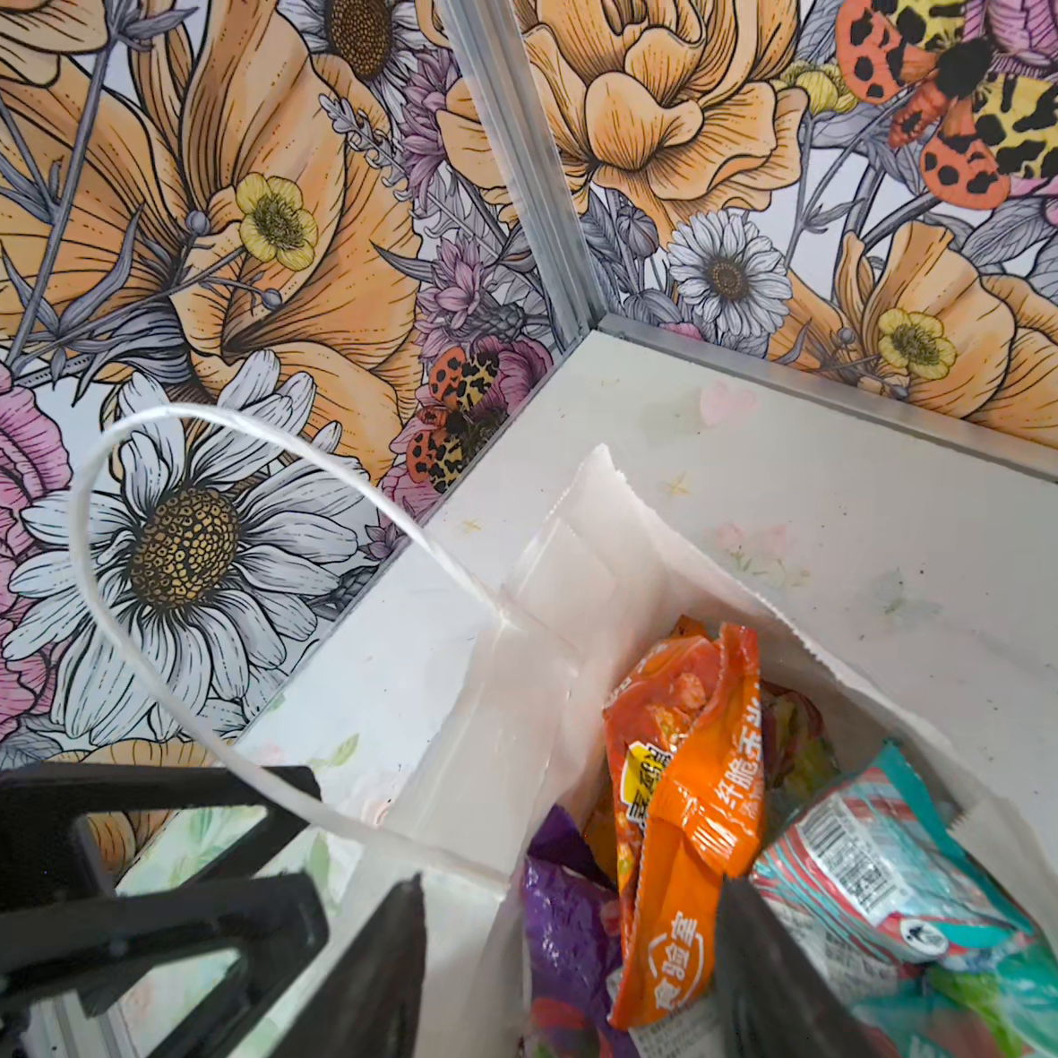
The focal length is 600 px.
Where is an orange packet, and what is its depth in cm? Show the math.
Location: (707, 804)
Endpoints: (647, 820), (760, 845)
Size in the image = √((760 − 647)² + (845 − 820)²) = 116 px
Actual size ≈ 3.7 cm
Distance from the camera = focal length × actual size / size in the image = 600 × 3.7 / 116 = 19.1 cm
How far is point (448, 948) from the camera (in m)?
0.188
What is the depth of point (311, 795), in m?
0.183
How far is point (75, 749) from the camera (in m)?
0.508
